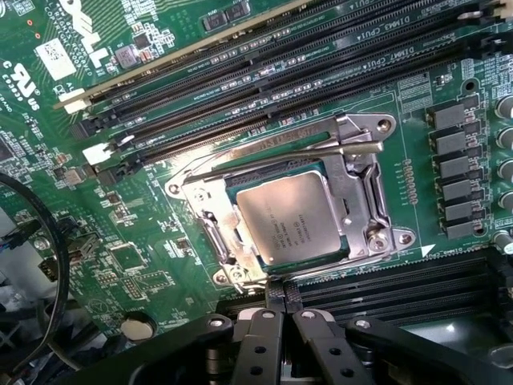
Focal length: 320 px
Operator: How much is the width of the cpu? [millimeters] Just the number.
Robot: 38
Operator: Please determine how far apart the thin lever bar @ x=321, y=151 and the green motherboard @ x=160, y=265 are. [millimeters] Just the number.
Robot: 106
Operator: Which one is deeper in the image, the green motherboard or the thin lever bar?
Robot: green motherboard
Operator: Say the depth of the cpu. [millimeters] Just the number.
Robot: 139
